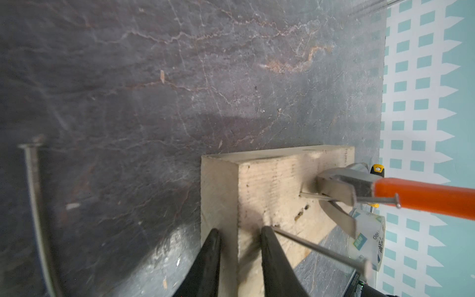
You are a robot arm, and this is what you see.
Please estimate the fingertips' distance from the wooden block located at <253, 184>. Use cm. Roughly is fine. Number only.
3

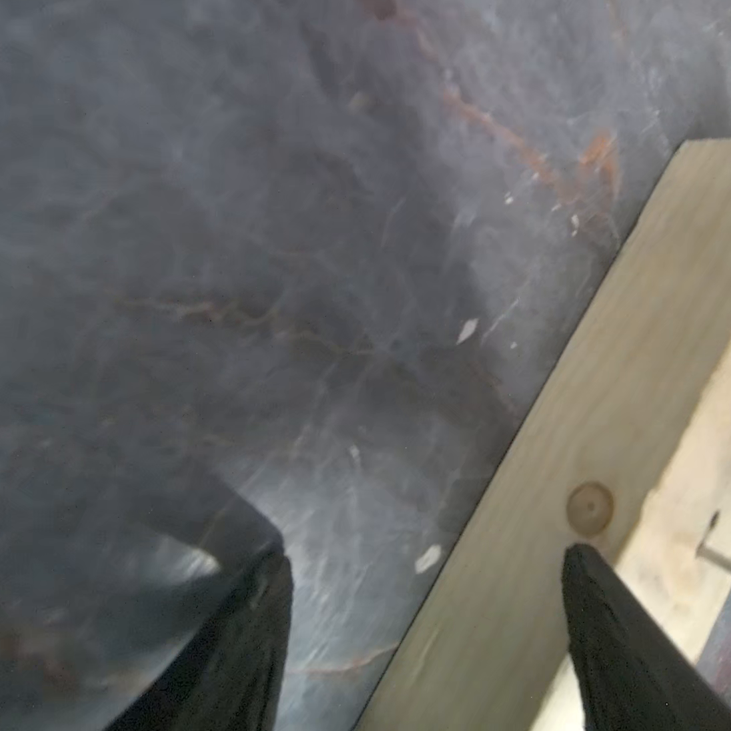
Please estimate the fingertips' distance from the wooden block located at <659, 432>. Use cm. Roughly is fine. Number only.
6

